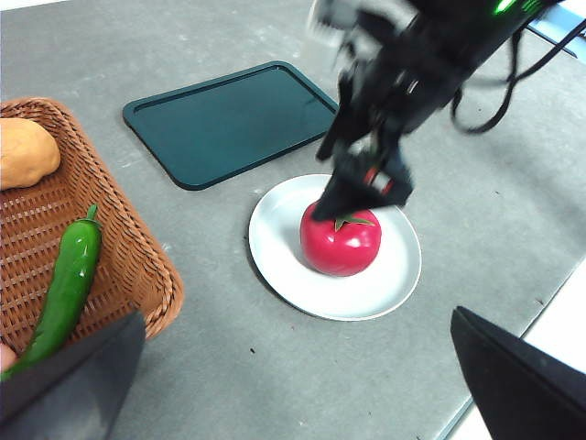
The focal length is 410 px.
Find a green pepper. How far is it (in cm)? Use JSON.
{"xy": [63, 284], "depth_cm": 33.8}
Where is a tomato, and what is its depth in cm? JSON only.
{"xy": [341, 242], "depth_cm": 38.6}
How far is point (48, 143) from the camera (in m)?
0.403
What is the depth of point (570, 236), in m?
0.539
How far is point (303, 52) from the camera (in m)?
0.698
